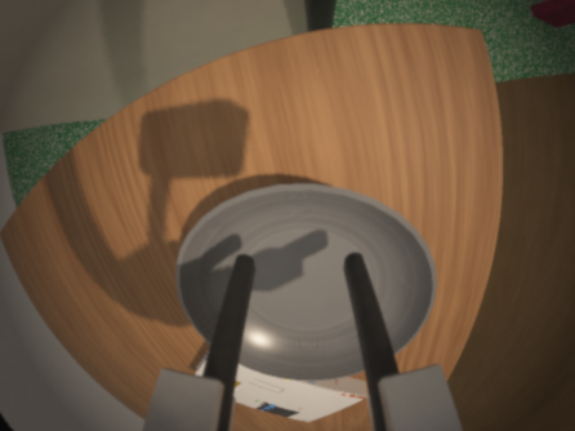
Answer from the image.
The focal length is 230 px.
[request] Quick one: is the point at (x=132, y=301) leftward of the tool tip? True or false?
[reply] true
[request] Suppose you drive the end effector forward by 0.9 inches. Would you still come up short of the point at (x=116, y=260)? True or false?
[reply] true
[request] My hand camera: how far up or down to the book from my aim, in inches? A rough figure will do. Count up as positive.
[reply] -7
[request] How deep is the bowl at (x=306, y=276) relative to the fingertips, in the gripper's pointing direction, in inches? A rough figure will do.
[reply] 1
[request] What horizontal-and-vertical displacement aligns the gripper with the point at (x=321, y=201), in inches? A rough figure will do. Use signs: + is right and up.
[reply] 0, 1
[request] Based on this wrist cam shot, is the point at (x=116, y=260) left of where the TCP is now? True or false?
[reply] true
